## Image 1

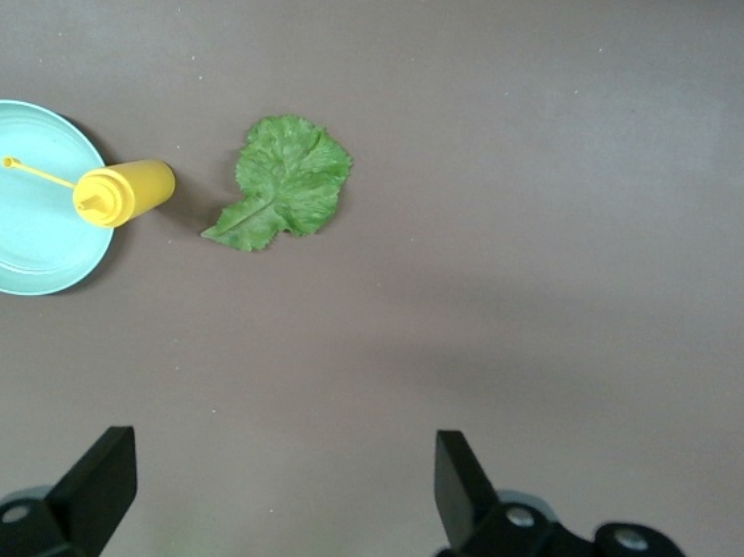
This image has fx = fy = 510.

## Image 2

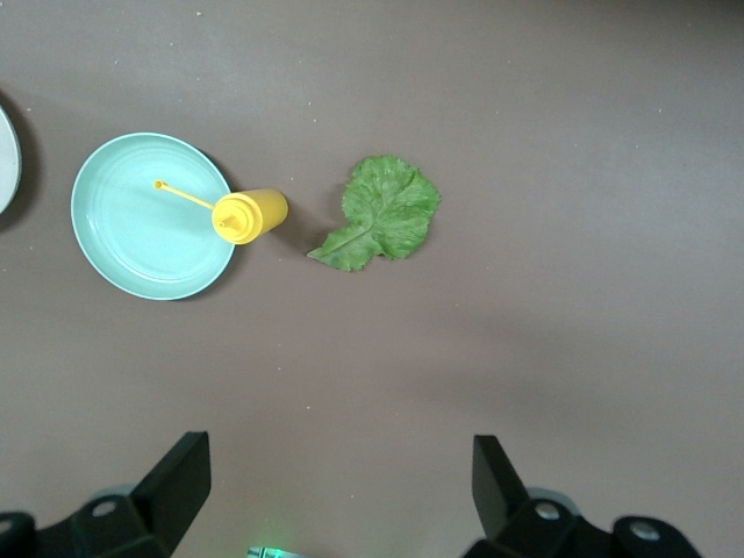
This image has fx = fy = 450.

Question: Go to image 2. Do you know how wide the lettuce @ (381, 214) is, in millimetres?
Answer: 111 millimetres

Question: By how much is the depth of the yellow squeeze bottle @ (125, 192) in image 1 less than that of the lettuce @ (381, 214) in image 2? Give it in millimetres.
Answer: 142 millimetres

